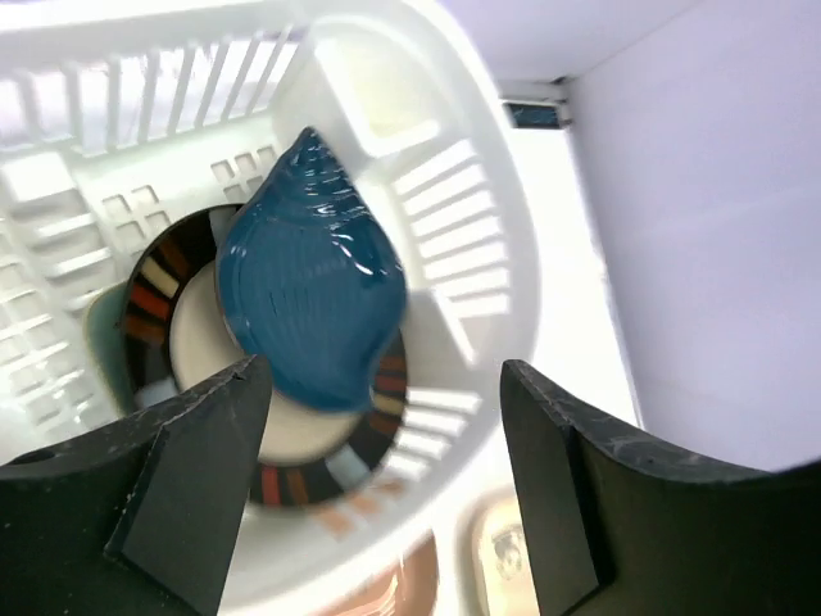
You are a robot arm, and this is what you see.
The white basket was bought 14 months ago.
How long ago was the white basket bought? 14 months ago
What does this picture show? It shows a gripper's view of a white plastic basket with a blue shell-shaped dish lying on top of a round plate.
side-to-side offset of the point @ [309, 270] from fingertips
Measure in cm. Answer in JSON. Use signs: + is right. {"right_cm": -5.8}
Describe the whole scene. A white slotted plastic basket holds a glossy blue shell-shaped dish resting on a round plate with a dark, colourful rim. Black gripper fingers reach in from the bottom corners, and parts of brown and cream items show below the basket. The surroundings are pale and slightly blurred.
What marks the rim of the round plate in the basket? Coloured blocks on a dark band
